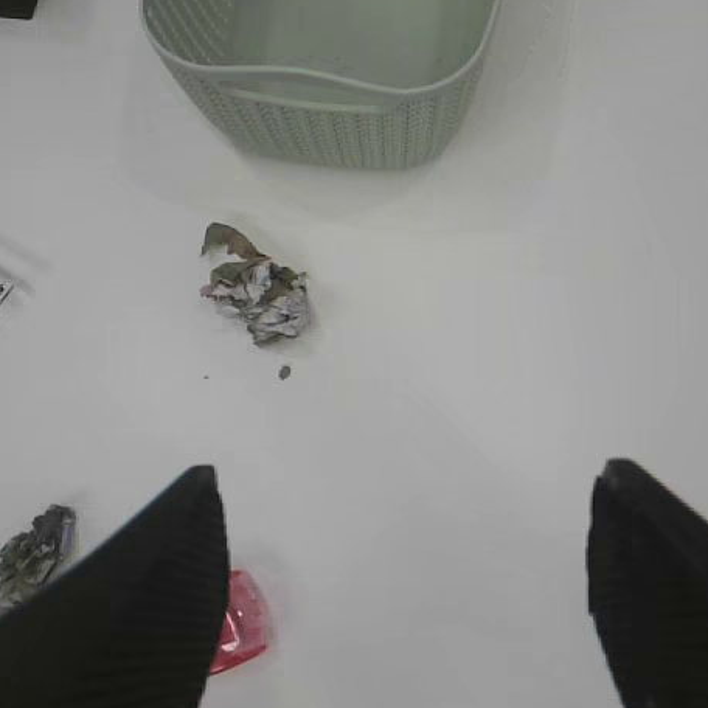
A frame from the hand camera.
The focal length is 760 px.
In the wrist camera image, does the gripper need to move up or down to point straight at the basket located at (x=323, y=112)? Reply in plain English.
Go up.
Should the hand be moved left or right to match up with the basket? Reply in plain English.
Going by the photo, left.
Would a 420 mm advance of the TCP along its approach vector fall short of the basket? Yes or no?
no
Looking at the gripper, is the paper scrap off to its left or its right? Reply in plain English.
Left, that's it.
